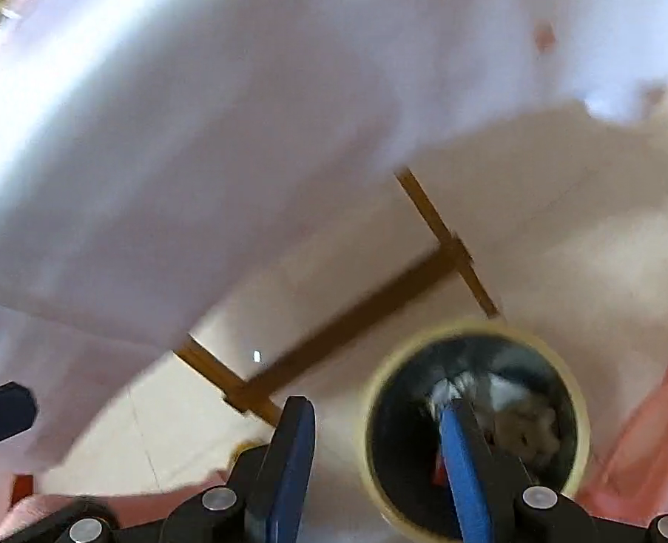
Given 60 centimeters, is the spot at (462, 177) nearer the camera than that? no
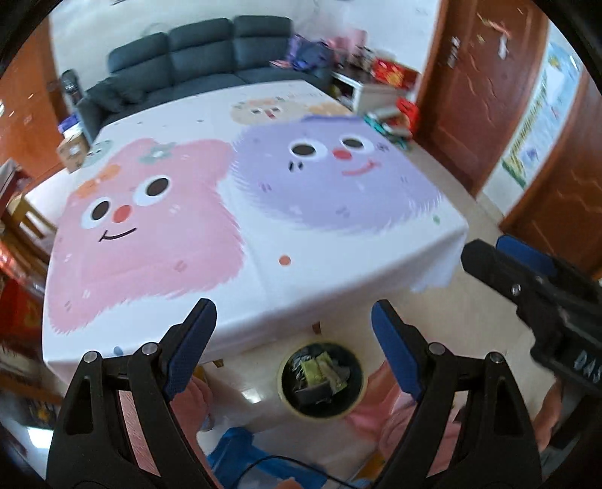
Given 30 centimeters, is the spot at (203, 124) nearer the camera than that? no
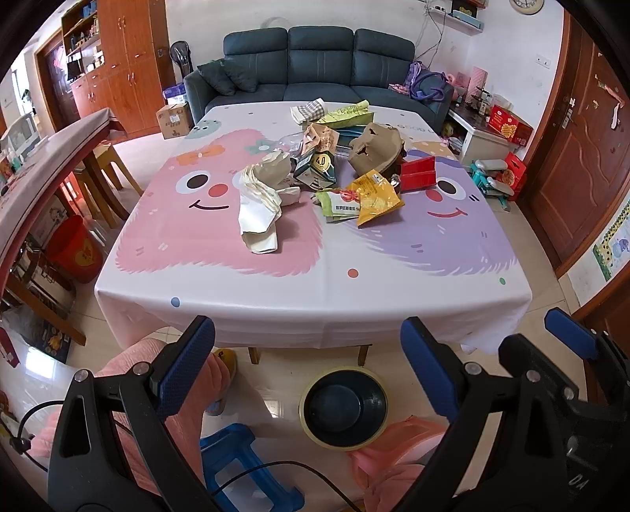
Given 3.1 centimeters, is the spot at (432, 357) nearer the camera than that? no
